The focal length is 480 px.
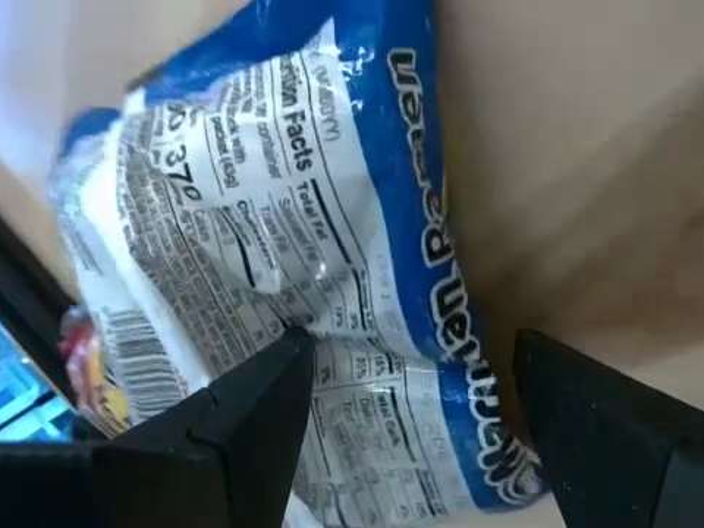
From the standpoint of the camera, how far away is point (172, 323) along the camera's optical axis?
0.370 feet

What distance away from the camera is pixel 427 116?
0.286ft

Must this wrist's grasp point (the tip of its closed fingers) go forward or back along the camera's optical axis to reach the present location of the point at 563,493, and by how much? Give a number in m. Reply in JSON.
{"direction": "back", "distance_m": 0.026}

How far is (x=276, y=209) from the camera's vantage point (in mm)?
95

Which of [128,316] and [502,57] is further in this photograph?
[128,316]

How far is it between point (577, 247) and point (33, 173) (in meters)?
0.240

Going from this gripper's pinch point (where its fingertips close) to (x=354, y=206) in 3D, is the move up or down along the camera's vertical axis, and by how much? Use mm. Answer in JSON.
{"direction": "up", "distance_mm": 31}

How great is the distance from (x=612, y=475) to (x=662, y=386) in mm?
44

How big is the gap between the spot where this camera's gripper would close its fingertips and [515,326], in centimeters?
2.6

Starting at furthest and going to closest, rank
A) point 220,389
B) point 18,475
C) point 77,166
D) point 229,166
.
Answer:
1. point 77,166
2. point 229,166
3. point 220,389
4. point 18,475

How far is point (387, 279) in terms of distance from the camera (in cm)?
9.3

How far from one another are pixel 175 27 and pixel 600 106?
0.369ft

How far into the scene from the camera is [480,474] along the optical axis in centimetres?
10.3

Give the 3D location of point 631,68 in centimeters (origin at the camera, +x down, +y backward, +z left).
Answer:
(-3.3, -7.8, -4.7)

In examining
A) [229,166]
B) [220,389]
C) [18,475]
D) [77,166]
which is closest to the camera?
[18,475]

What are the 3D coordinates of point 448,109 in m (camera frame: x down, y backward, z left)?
(-0.033, -0.100, -0.020)

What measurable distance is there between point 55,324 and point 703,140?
1.037ft

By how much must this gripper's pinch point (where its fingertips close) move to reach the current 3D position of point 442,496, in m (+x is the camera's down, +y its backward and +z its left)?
(0.034, 0.000, -0.005)

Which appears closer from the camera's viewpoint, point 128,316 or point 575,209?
point 575,209

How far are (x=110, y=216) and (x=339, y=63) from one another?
0.065m

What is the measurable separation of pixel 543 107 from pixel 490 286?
44 mm

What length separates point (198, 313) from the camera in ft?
0.367

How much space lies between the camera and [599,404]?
0.071 metres

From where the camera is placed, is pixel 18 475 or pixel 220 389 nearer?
pixel 18 475

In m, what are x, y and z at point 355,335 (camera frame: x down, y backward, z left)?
(0.015, -0.102, -0.001)

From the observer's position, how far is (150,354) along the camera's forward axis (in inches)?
5.10

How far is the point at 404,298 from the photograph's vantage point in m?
0.092
